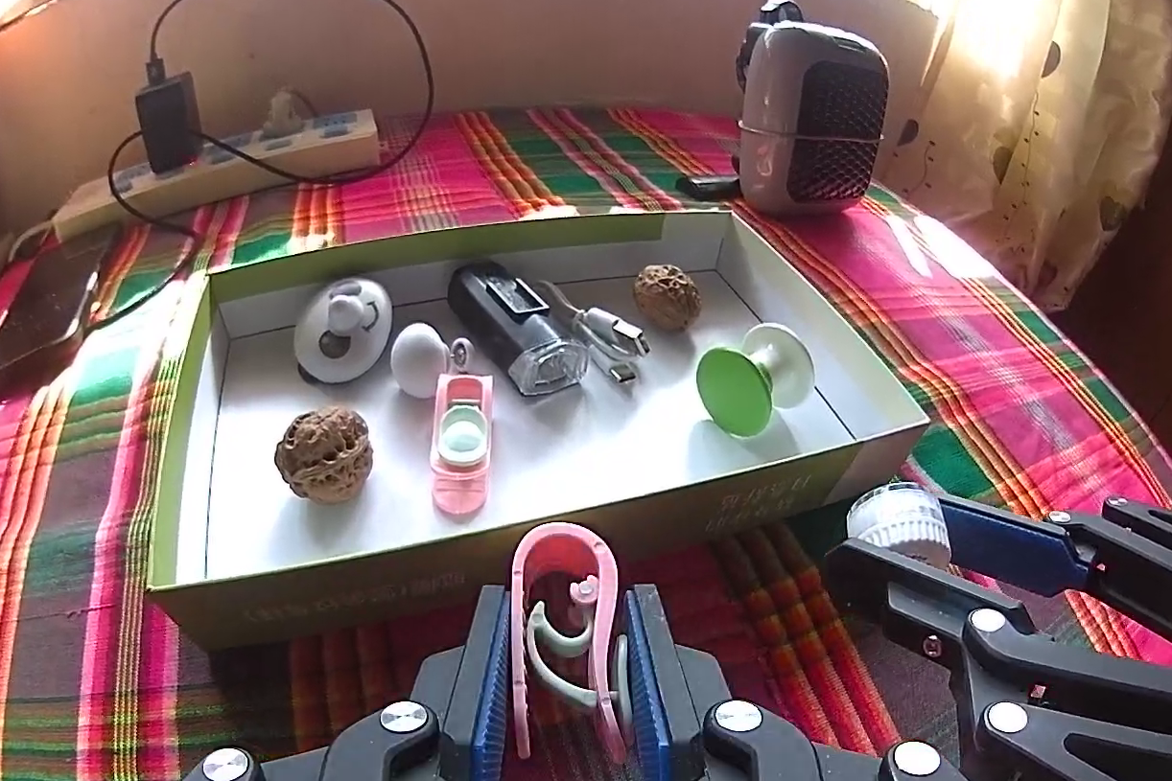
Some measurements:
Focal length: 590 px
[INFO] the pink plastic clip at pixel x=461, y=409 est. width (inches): 0.7
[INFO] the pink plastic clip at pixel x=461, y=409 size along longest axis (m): 0.046
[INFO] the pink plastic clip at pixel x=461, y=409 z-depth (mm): 176
